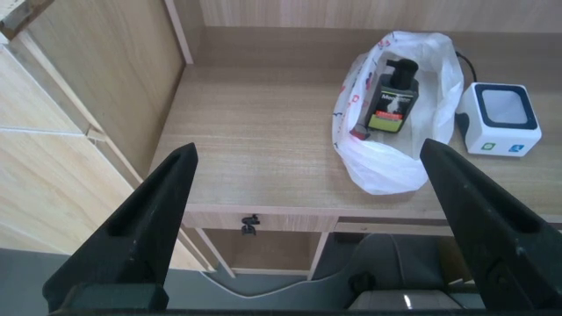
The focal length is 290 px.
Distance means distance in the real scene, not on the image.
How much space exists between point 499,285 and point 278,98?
19.49 inches

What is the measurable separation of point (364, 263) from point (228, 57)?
82.7 centimetres

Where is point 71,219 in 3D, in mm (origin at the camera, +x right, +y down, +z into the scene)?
(-454, 117, 646)

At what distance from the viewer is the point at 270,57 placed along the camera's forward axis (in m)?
0.614

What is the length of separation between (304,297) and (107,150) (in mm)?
812

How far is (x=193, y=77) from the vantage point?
22.79 inches

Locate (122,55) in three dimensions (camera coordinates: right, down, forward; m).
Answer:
(-0.220, -0.156, 0.413)

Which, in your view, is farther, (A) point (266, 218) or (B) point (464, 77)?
(B) point (464, 77)

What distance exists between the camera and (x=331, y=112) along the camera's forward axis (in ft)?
1.731

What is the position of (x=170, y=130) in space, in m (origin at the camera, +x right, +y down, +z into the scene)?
(-0.184, -0.060, 0.505)

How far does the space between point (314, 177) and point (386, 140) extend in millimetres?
145

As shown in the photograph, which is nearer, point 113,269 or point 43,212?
point 113,269

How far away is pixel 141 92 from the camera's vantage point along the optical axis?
0.470 m

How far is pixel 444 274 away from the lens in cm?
100.3

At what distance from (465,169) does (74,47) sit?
0.393 m

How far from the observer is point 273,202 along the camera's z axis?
0.430 metres

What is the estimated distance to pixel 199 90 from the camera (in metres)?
0.560

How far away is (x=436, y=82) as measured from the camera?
535mm

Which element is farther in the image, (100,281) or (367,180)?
(367,180)

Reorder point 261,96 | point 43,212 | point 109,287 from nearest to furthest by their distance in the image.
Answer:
point 109,287
point 261,96
point 43,212

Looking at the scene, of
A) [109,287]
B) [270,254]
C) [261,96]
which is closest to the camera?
[109,287]

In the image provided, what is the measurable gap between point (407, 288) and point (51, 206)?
1.048m

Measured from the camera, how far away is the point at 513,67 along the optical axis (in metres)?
0.598
